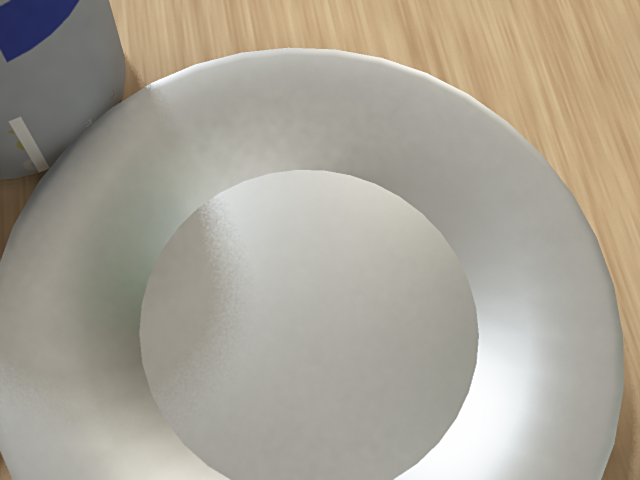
How far into the scene is the point at (522, 285), counting from the camera? A rough figure will do. Tell me briefly. Answer: Depth: 9 in.
Which is nearest the camera out of the point at (13, 344) and the point at (310, 240)? Tell me briefly. Answer: the point at (13, 344)
Find out if the plate at (305, 289) is farther than 5.5 in from the camera
(Y/N) Answer: Y
Please report the distance between the lens and the point at (125, 55). A rough figure will do. Tell me briefly. Answer: Around 10 in.
